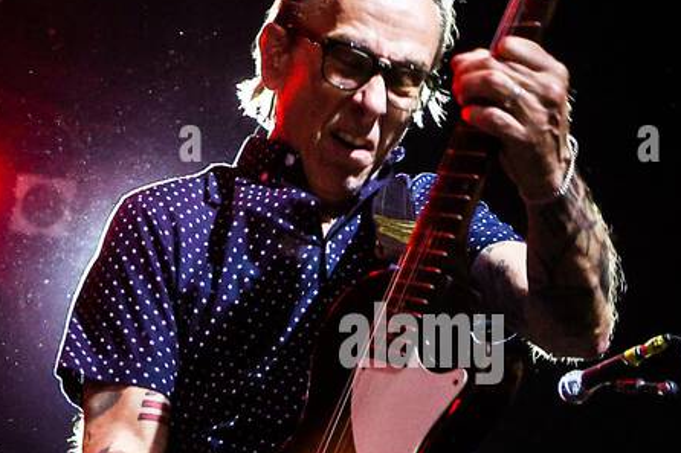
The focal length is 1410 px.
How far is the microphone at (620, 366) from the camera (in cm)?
255.9
